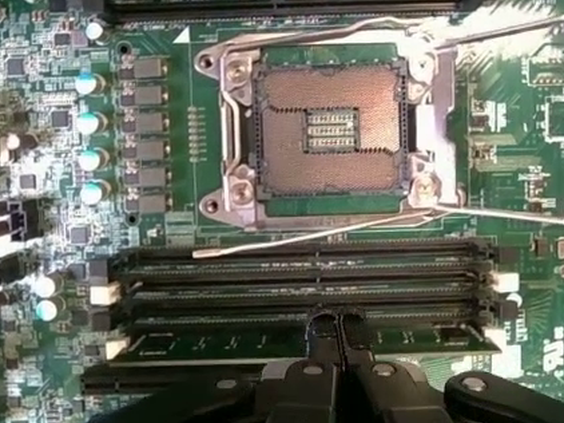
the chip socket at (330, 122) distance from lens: 204 mm
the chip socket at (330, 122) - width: 58 mm
